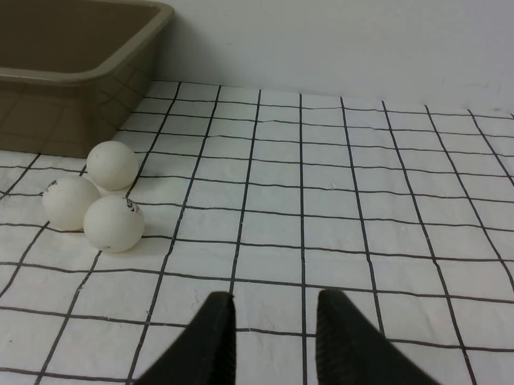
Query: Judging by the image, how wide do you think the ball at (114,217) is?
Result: Looks like 3.9 centimeters.
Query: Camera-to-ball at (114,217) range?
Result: Maybe 32.5 centimeters.
